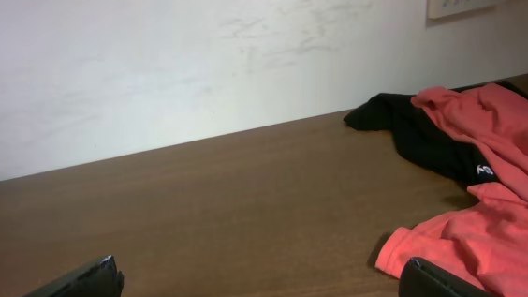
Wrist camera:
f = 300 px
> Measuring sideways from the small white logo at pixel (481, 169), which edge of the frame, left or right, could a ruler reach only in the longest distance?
Left
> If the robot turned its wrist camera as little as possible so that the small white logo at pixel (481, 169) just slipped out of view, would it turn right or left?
Left
